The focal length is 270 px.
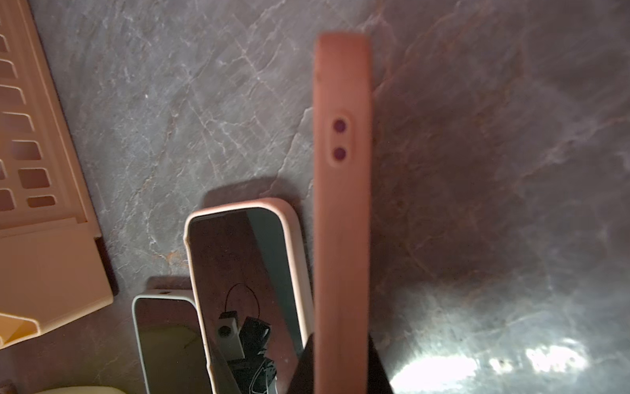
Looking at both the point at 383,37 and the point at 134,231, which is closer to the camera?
the point at 383,37

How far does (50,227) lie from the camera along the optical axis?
0.211 meters

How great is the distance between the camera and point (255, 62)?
5.54 inches

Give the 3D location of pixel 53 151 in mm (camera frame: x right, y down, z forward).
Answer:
(-205, -33, 228)

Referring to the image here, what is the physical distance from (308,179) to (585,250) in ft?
0.360

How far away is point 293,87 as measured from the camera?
131 millimetres

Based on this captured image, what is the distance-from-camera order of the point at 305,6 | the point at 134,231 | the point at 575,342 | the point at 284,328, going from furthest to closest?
1. the point at 134,231
2. the point at 284,328
3. the point at 305,6
4. the point at 575,342

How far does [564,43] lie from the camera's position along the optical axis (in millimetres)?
80

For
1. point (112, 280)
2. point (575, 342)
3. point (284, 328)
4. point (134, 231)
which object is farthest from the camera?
point (112, 280)

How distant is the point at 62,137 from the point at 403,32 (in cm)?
27.4

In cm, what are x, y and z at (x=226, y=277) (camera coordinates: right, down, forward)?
(-5.0, 4.3, 15.9)

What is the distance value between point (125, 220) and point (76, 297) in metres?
0.059

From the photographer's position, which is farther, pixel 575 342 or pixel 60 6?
pixel 60 6

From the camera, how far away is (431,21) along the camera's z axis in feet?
0.323

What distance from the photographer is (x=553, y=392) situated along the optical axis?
9.1 centimetres

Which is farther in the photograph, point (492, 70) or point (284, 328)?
point (284, 328)

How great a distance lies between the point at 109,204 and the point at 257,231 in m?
0.154

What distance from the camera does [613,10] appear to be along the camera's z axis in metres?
0.073

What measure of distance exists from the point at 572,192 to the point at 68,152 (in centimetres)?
32.7

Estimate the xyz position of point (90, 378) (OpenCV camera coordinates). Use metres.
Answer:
(-0.213, 0.162, 0.275)

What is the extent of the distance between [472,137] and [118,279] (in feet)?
0.882

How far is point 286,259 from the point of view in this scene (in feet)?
0.449

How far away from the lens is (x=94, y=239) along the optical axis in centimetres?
23.3
